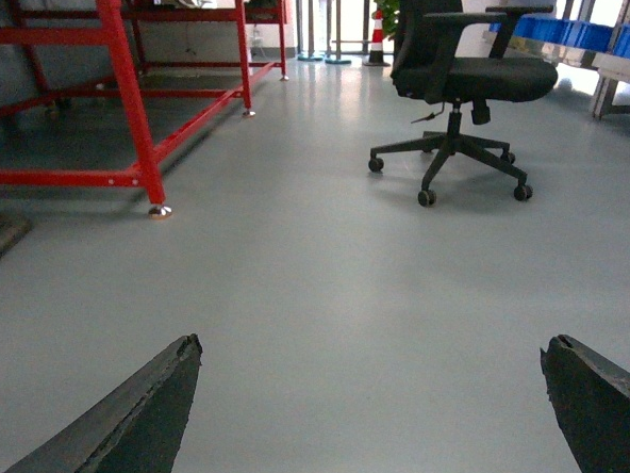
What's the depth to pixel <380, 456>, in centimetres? about 68.7 cm
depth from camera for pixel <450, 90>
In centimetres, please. about 140.0 cm
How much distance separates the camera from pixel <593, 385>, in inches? about 3.1 in
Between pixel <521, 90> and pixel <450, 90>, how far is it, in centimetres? about 21.8 cm
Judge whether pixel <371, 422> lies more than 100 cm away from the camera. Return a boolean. false
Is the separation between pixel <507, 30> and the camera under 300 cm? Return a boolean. true
